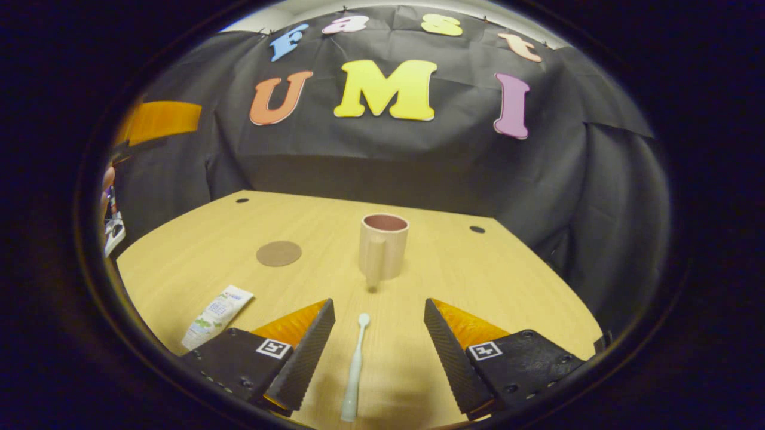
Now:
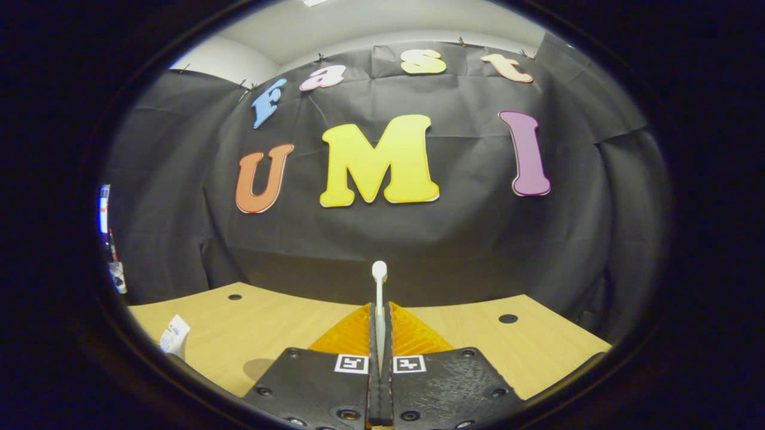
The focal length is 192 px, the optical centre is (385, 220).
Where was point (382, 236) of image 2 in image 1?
[384, 140]
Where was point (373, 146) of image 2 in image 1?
[385, 77]
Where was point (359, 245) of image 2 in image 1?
[364, 145]
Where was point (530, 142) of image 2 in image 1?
[518, 99]
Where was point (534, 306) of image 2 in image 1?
[502, 230]
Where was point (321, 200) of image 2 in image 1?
[335, 111]
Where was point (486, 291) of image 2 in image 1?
[461, 203]
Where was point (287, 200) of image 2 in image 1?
[303, 112]
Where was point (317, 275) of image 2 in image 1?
[323, 174]
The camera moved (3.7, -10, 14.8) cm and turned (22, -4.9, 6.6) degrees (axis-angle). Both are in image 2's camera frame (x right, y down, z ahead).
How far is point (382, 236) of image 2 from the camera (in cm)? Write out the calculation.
Same point in image 1: (384, 140)
Lens distortion: too large to triangulate
Depth by eye ≈ 53.9 cm
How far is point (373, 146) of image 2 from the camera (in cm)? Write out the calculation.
Same point in image 1: (385, 77)
Lens distortion: too large to triangulate
Depth by eye ≈ 56.5 cm
